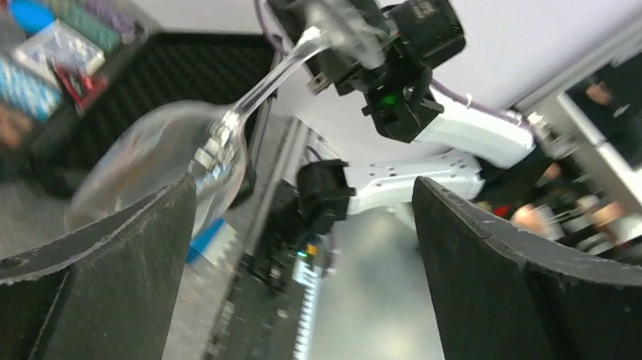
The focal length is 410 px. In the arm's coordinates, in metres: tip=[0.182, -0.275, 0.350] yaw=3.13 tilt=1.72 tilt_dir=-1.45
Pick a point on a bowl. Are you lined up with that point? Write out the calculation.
Bowl: at (154, 159)
Spot straight below the gripper: below the image
Error right in the image ≈ -0.040 m
Error up in the image ≈ 0.051 m
Image right, in the arm's axes = (cos(yaw), sin(yaw)) = (cos(3.13), sin(3.13)) = (-1.000, 0.012)
Image up, in the arm's axes = (-sin(yaw), cos(yaw)) = (-0.012, -1.000)
Move = error right * image right + error up * image up = -0.040 * (-1.000, 0.012) + 0.051 * (-0.012, -1.000) = (0.039, -0.051) m
Goal = tip + move = (0.182, -0.275) + (0.039, -0.051) = (0.221, -0.326) m
Length of the move = sqrt(0.039^2 + (-0.051)^2) = 0.064 m
Lined up (within 0.02 m)? 0.064 >= 0.02, so no
